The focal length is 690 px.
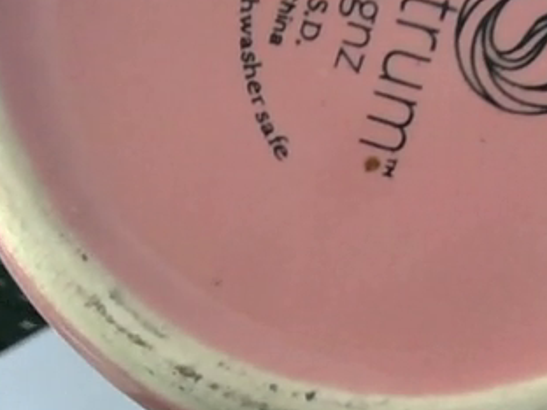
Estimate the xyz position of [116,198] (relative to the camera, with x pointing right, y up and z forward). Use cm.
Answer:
(-1.6, 0.1, 7.0)

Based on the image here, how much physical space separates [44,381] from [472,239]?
2.237 feet

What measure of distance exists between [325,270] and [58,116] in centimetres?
3.1

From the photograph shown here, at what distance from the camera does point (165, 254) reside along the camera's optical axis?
0.225 ft

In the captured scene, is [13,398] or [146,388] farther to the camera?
[13,398]

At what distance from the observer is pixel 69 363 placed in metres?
0.676

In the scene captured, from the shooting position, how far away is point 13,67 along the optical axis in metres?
0.071

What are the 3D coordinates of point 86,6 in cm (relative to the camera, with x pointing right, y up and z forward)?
(-1.8, 2.0, 7.1)

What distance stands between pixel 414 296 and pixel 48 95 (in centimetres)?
4.2

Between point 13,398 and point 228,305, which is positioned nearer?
point 228,305

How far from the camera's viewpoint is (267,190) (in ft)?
0.217

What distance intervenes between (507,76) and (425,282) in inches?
0.79

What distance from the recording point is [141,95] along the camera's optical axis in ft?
0.228

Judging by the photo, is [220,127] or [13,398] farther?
[13,398]

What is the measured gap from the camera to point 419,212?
0.207 feet

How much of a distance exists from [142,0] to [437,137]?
0.103ft

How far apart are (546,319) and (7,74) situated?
58mm

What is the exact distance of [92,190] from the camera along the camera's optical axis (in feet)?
0.231

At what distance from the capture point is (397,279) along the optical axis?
64mm

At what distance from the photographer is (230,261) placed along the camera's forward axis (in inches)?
2.64

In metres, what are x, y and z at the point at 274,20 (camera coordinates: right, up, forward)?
(0.000, 0.017, 0.066)
